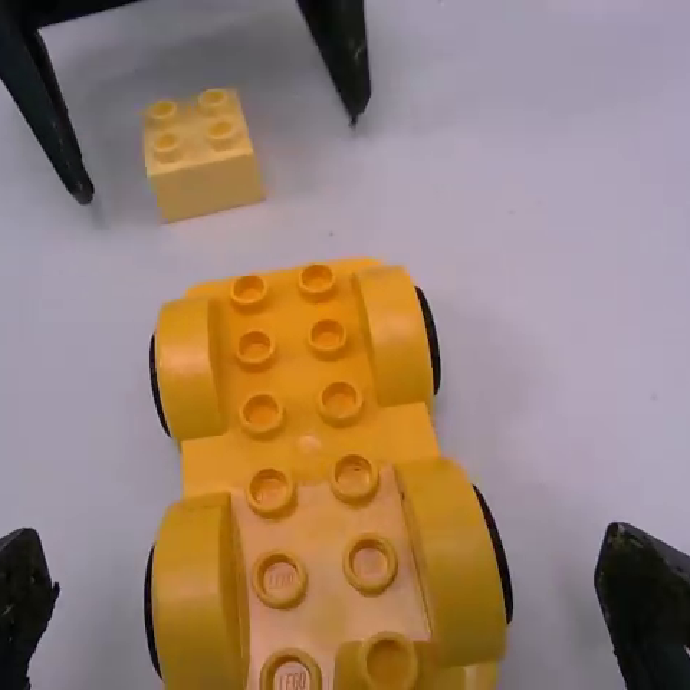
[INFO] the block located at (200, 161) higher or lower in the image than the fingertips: higher
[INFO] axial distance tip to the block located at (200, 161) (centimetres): 10.2
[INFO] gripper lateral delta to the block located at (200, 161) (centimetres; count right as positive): -3.6
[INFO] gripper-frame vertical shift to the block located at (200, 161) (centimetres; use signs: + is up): 5.1
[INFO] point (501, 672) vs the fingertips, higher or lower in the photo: lower
